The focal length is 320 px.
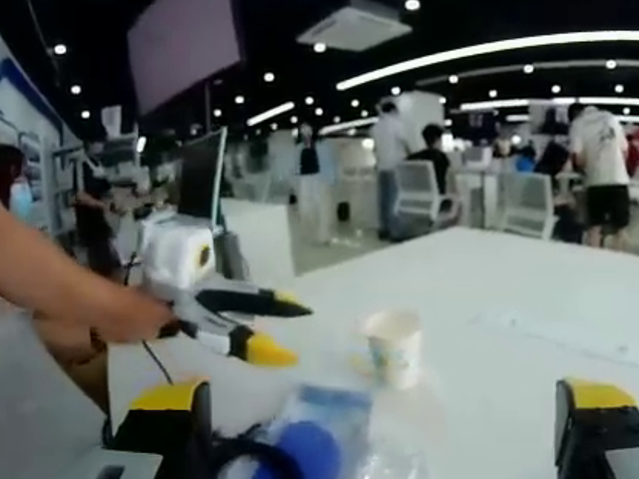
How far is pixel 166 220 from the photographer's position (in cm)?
32.2

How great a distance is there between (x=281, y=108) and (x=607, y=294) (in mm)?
5325

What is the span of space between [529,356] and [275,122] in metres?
5.32

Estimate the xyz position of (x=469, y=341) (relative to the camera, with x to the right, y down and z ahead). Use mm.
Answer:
(222, 157, 439)

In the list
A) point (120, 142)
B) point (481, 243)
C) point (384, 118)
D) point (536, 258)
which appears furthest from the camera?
point (120, 142)

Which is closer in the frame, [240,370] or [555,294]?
[240,370]

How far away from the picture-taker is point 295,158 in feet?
17.08

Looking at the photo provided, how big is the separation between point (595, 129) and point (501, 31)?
2228 mm

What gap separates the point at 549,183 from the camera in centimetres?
196.8

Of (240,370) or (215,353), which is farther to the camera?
(215,353)

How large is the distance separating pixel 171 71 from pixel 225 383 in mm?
796

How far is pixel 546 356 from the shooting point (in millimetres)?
353

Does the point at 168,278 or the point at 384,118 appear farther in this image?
the point at 384,118

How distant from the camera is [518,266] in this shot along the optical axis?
0.70 meters

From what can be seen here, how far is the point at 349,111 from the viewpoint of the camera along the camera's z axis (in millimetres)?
5138

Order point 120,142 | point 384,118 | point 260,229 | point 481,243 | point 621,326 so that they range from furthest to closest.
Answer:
point 120,142, point 384,118, point 260,229, point 481,243, point 621,326

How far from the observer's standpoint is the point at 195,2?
0.61m

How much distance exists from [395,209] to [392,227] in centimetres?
31.0

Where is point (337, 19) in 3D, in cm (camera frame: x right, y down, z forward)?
(7.6, -217.2, 269.3)

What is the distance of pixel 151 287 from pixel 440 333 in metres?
0.42

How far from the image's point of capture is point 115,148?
3911 millimetres

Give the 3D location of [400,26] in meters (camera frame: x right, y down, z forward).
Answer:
(0.750, -2.268, 2.849)

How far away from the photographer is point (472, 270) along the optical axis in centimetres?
72.0
